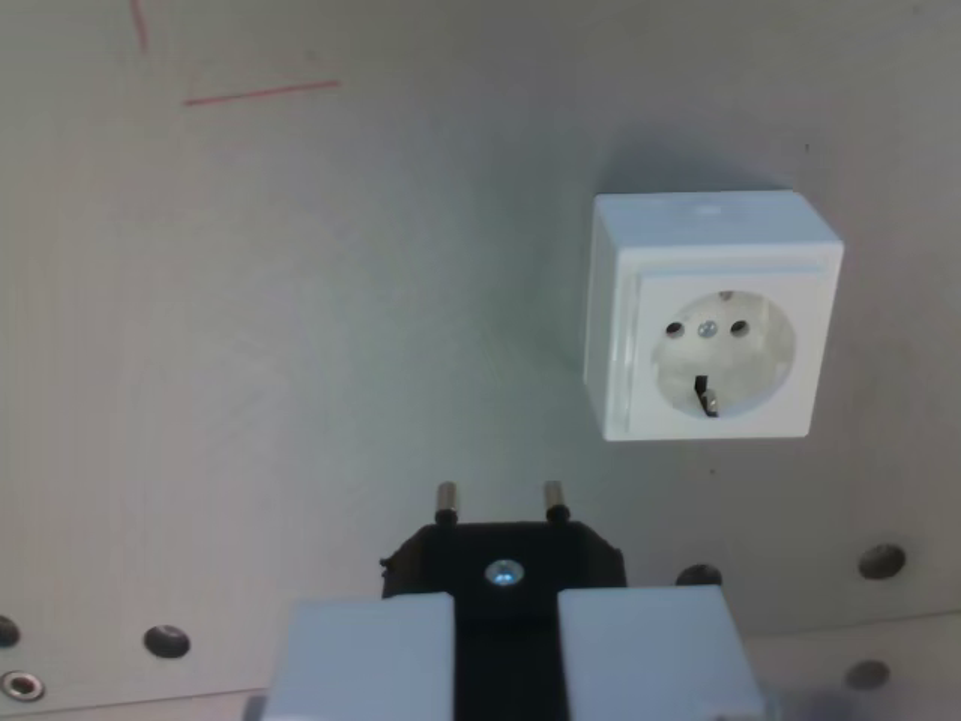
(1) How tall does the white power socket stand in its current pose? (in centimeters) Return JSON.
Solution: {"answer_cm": 5.2}
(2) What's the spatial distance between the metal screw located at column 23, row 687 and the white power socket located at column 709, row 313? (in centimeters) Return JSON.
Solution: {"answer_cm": 31.2}
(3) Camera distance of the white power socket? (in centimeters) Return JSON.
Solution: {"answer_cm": 26.4}
